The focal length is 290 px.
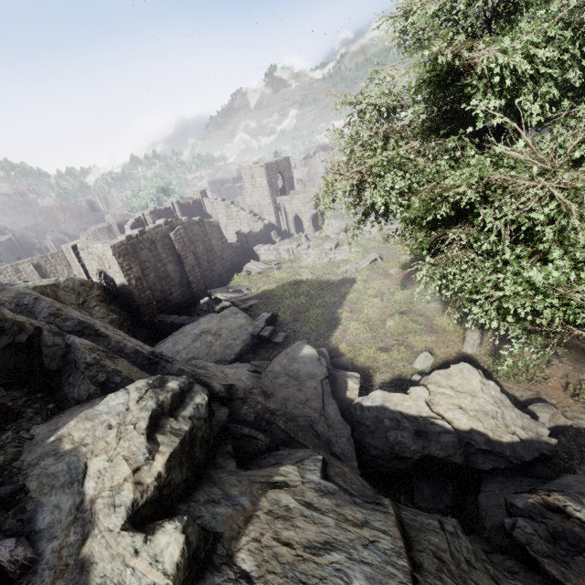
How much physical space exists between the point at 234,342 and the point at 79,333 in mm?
8018

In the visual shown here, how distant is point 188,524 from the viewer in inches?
147

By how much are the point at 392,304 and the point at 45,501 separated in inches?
669

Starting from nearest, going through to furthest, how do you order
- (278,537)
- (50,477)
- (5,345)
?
(278,537) < (50,477) < (5,345)

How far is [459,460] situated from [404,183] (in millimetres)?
7474

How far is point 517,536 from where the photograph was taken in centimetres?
452

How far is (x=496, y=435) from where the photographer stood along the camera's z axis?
7961 millimetres

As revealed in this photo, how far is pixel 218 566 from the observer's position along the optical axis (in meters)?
3.61

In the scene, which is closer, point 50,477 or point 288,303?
point 50,477

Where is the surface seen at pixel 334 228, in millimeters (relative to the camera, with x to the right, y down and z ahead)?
(4954, -7677, 34844)

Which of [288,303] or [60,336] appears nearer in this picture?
[60,336]

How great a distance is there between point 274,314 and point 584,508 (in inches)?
631

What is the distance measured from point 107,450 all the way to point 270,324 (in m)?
14.4

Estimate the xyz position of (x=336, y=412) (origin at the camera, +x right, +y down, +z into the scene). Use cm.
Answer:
(148, 402, 977)

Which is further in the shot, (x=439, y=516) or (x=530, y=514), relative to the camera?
(x=530, y=514)

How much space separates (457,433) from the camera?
8.27 meters

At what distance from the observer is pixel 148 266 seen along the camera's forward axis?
22141 mm

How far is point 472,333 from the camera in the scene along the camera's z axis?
12.3 m

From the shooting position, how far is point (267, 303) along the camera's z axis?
892 inches

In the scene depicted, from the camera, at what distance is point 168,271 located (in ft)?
77.9

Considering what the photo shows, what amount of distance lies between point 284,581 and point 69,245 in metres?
25.1

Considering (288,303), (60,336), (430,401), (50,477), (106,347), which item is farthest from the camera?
(288,303)

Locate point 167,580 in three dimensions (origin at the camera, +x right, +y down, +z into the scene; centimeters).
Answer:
(-135, 313, 317)
